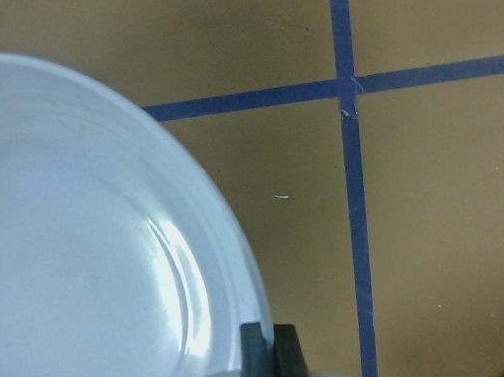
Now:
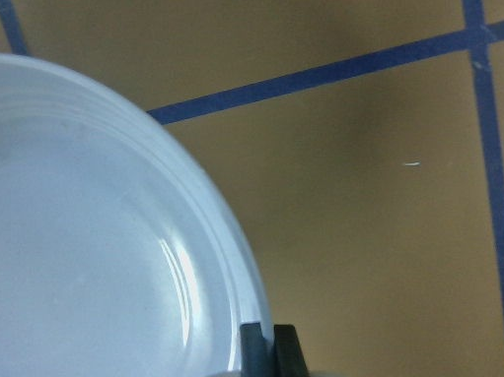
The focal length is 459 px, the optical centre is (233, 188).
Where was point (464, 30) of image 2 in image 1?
[335, 79]
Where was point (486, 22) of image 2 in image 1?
[356, 74]
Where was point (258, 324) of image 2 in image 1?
on the gripper
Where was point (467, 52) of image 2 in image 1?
[336, 100]
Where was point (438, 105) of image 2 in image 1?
[309, 145]
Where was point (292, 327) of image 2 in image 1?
on the gripper
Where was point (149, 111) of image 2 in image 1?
hidden
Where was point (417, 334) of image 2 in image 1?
hidden
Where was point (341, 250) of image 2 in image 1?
hidden
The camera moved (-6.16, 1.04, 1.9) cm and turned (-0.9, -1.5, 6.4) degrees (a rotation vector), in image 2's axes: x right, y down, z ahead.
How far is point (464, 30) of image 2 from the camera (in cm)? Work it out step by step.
Same point in image 1: (335, 79)
Lens distortion: small
Corrected for the turn = (335, 79) rotated by (0.9, 1.5, -6.4) degrees = (335, 59)
Disparity in x = 335 - 464 = -129 px
Pixels from centre = 335 - 233 = 102 px
Depth = (focal length × move right - pixels from centre × move ahead) / disparity = (459 × (-6.16) - 102 × 1.9) / (-129) = (-2827.44 - 193.8) / (-129) = -3021.24 / (-129) = 23.4 cm
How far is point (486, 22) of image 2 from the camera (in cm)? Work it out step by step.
Same point in image 1: (356, 74)
Lens distortion: small
Corrected for the turn = (356, 74) rotated by (0.9, 1.5, -6.4) degrees = (355, 52)
Disparity in x = 355 - 486 = -131 px
Pixels from centre = 355 - 233 = 122 px
Depth = (focal length × move right - pixels from centre × move ahead) / disparity = (459 × (-6.16) - 122 × 1.9) / (-131) = (-2827.44 - 231.8) / (-131) = -3059.24 / (-131) = 23.4 cm
